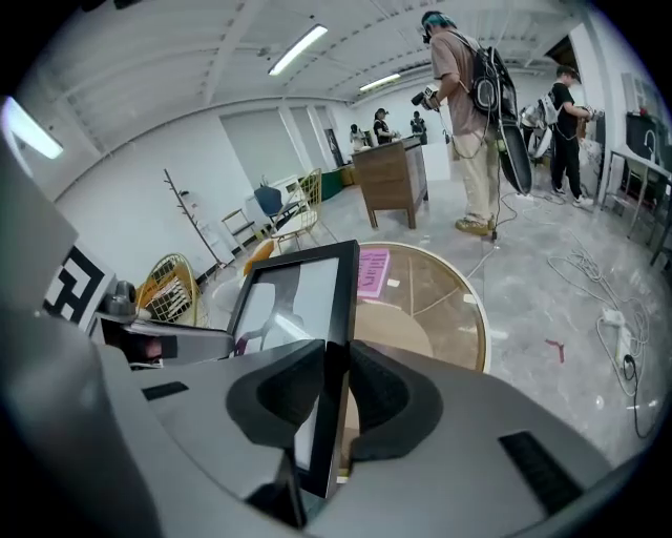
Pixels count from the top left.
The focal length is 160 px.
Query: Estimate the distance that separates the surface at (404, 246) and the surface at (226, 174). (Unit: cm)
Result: Around 328.6 cm.
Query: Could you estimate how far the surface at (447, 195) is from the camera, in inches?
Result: Around 65.9 in.
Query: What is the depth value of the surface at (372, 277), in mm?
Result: Around 374 mm.
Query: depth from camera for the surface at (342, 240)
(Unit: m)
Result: Around 1.637 m.
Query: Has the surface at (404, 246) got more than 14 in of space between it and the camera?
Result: Yep.
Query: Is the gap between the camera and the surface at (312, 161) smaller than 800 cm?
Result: Yep.
